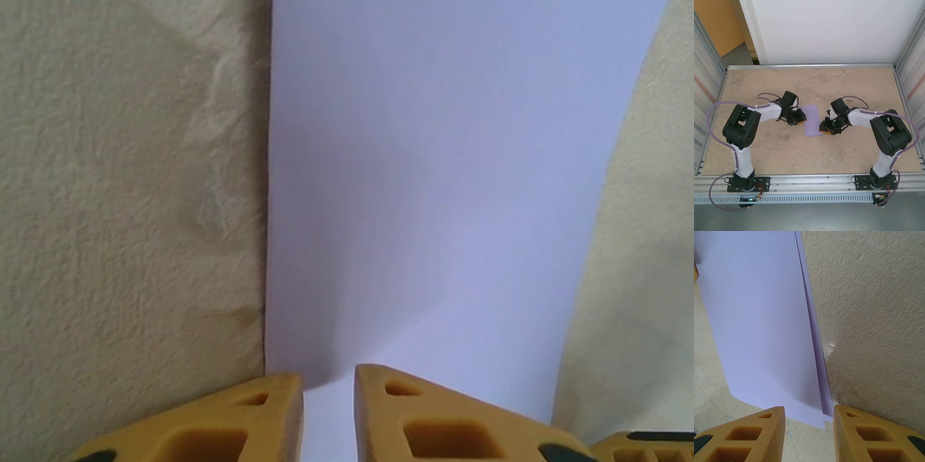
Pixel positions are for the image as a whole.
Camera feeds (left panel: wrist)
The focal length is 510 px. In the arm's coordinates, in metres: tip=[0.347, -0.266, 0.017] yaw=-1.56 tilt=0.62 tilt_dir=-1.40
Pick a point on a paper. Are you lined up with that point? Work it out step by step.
Paper: at (454, 152)
Where the gripper would land, going straight down: (315, 382)
Error right in the image ≈ 0.029 m
Error up in the image ≈ 0.040 m
Image right, in the arm's axes = (cos(yaw), sin(yaw)) = (cos(-1.56), sin(-1.56)) = (0.011, -1.000)
Image up, in the arm's axes = (-sin(yaw), cos(yaw)) = (1.000, 0.011)
Move = error right × image right + error up × image up = 0.029 × (0.011, -1.000) + 0.040 × (1.000, 0.011) = (0.040, -0.029) m
Target = tip + move = (0.347, -0.266) + (0.040, -0.029) = (0.387, -0.295) m
Length of the move = √(0.040² + (-0.029)²) = 0.049 m
Lined up (within 0.02 m)? 0.049 ≥ 0.02, so no
